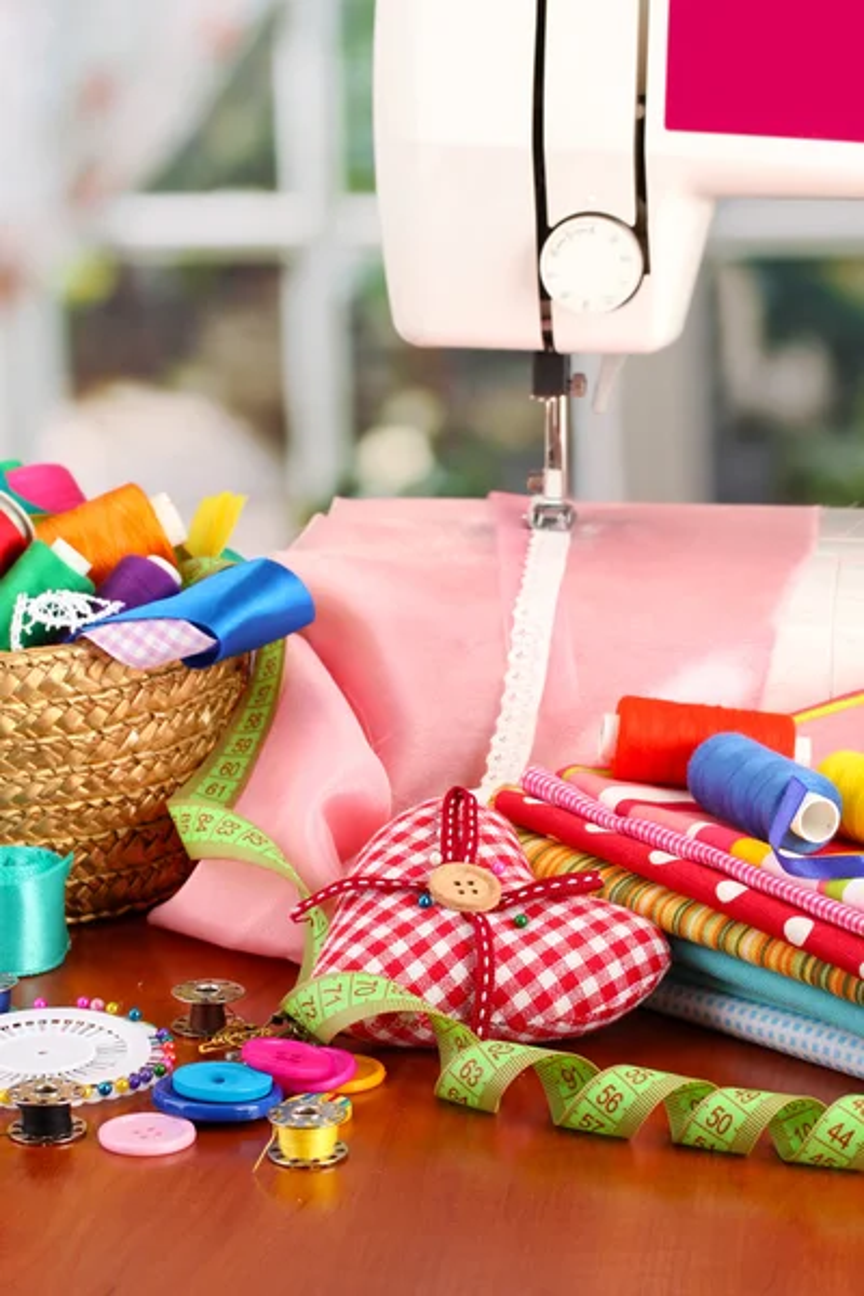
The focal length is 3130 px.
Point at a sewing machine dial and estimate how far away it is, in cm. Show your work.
Position in the image: (592, 264)
Opposite edges: (541, 275), (642, 253)
Size in the image = sqrt((642 - 541)**2 + (275 - 253)**2) = 103 px
Physical size ~ 3.4 cm
Depth = focal length * physical size / size in the image = 3130 * 3.4 / 103 = 103.3 cm
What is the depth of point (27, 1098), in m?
0.854
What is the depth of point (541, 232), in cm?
103.9
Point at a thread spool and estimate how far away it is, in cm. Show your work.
Position in the image: (681, 735)
Opposite edges: (601, 741), (808, 739)
Size in the image = sqrt((808 - 601)**2 + (741 - 739)**2) = 207 px
Physical size ~ 6.5 cm
Depth = focal length * physical size / size in the image = 3130 * 6.5 / 207 = 98.3 cm
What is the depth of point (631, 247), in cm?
103.8
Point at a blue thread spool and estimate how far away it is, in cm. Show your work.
Position in the image: (763, 791)
Opposite edges: (692, 759), (837, 828)
Size in the image = sqrt((837 - 692)**2 + (828 - 759)**2) = 161 px
Physical size ~ 4.8 cm
Depth = focal length * physical size / size in the image = 3130 * 4.8 / 161 = 93.3 cm
